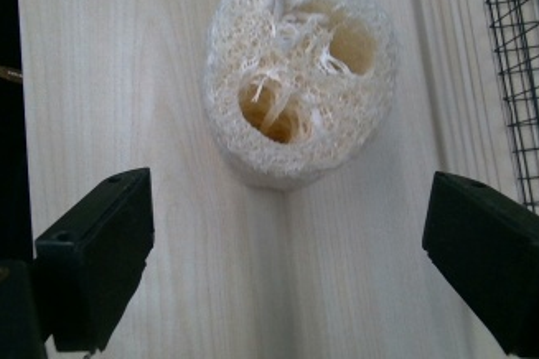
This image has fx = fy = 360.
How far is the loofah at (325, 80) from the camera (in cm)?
10.8
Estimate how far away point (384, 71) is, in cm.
10.7
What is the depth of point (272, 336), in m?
0.172
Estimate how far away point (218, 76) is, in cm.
10.1
